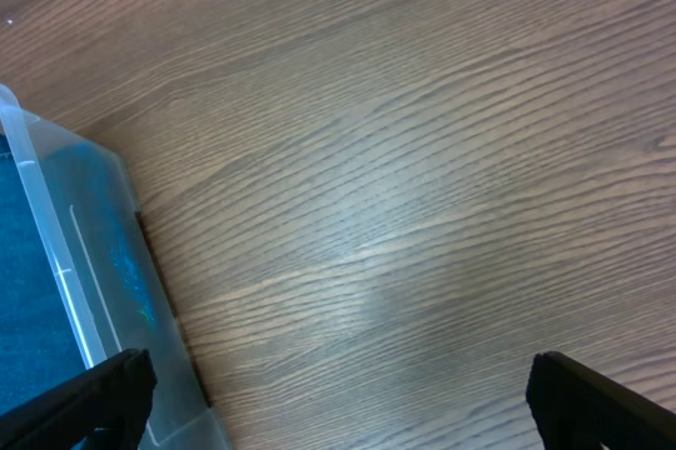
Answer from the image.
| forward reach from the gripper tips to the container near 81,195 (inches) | 9.1 |
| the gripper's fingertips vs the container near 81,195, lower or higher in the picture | lower |
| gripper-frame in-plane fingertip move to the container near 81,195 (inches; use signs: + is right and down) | [-8.2, 1.7] |
